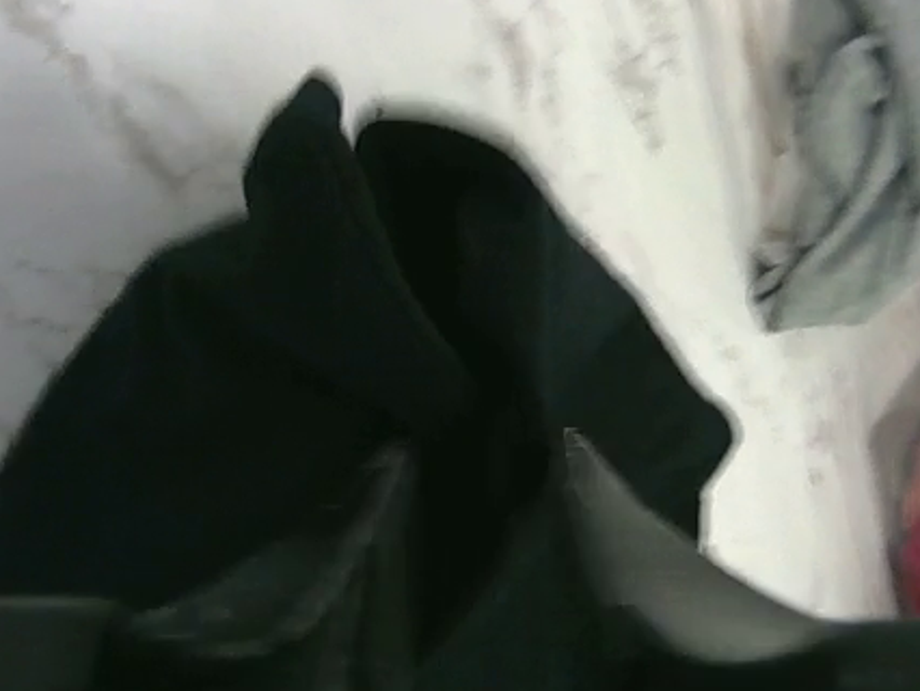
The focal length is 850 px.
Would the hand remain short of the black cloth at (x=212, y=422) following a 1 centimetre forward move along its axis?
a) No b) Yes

b)

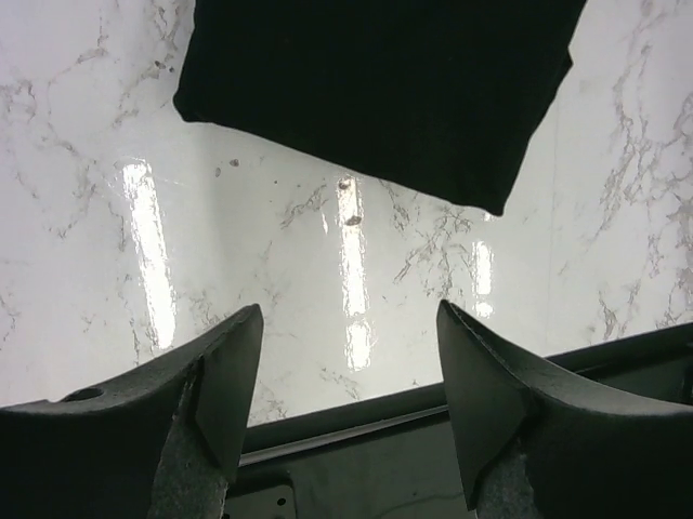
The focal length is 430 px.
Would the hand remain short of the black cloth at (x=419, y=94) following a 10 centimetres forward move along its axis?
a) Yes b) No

a)

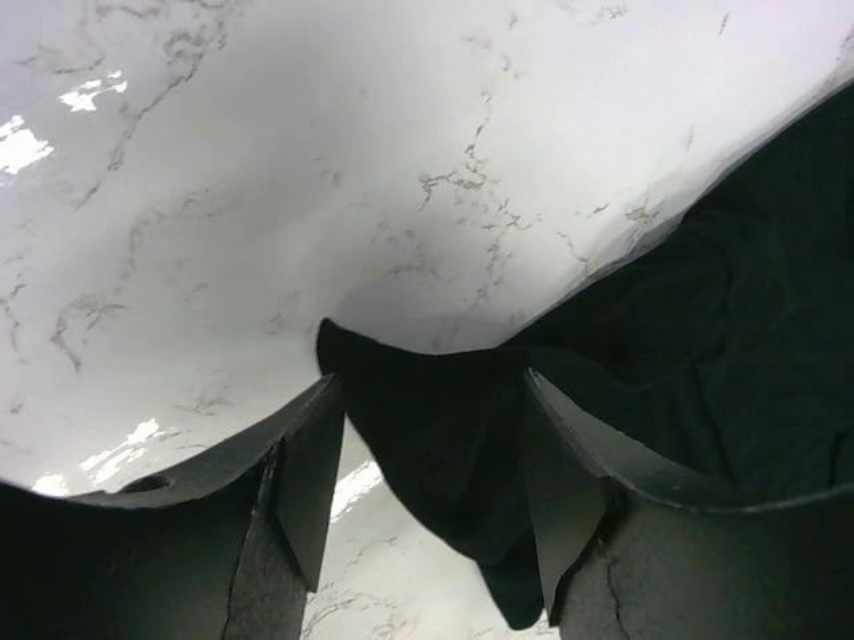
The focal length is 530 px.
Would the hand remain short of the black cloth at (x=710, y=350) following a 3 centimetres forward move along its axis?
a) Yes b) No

a)

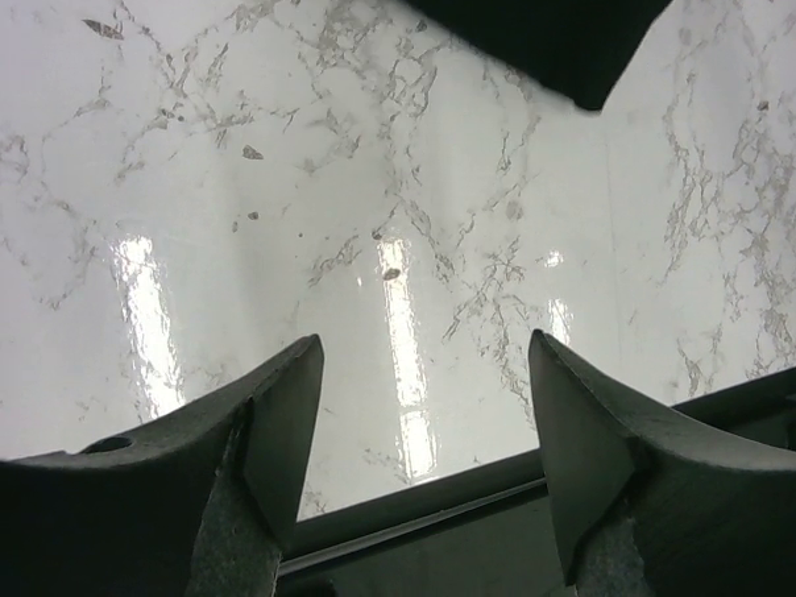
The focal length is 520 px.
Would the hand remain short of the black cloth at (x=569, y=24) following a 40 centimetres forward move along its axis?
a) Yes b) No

b)

